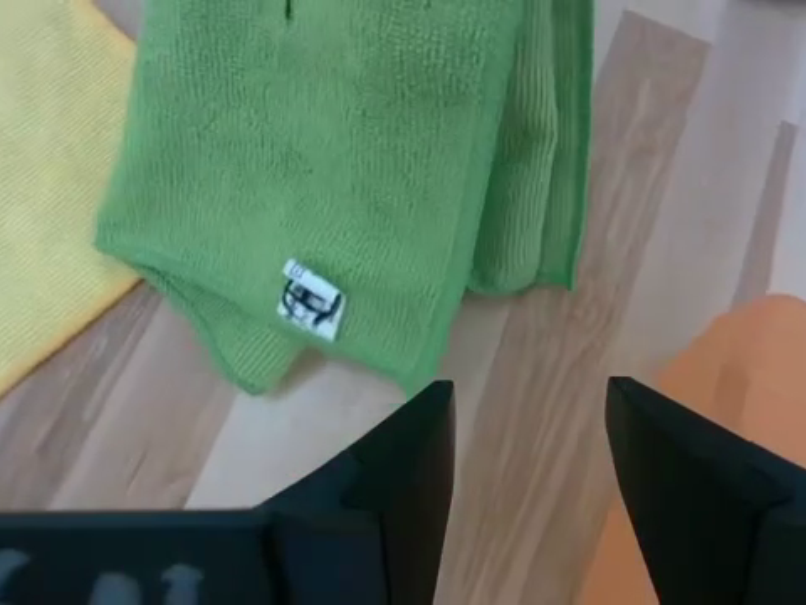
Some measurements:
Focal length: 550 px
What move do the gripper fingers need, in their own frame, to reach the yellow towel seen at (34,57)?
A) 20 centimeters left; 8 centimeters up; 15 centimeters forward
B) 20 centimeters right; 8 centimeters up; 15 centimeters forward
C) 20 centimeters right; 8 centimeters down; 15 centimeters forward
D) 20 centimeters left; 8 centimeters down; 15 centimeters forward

A

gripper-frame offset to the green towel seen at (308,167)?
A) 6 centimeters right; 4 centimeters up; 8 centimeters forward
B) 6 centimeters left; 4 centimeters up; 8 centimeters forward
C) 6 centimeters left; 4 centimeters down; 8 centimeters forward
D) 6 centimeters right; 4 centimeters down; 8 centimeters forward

B

